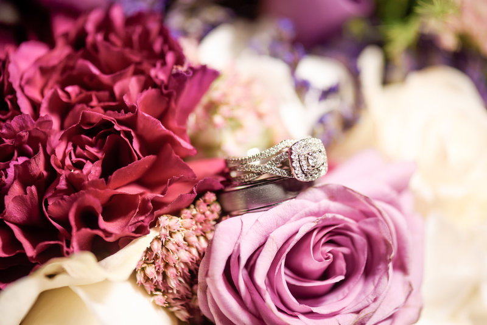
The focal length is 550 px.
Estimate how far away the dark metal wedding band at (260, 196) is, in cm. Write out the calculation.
Edges: (219, 202), (313, 183)
Actual size ~ 2.5 cm
Apparent size = sqrt((313 - 219)**2 + (202 - 183)**2) = 96 px
Depth = focal length * actual size / apparent size = 550 * 2.5 / 96 = 14.3 cm
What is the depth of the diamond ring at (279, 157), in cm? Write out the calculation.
Edges: (228, 168), (327, 156)
Actual size ~ 2.5 cm
Apparent size = sqrt((327 - 228)**2 + (168 - 156)**2) = 100 px
Depth = focal length * actual size / apparent size = 550 * 2.5 / 100 = 13.8 cm
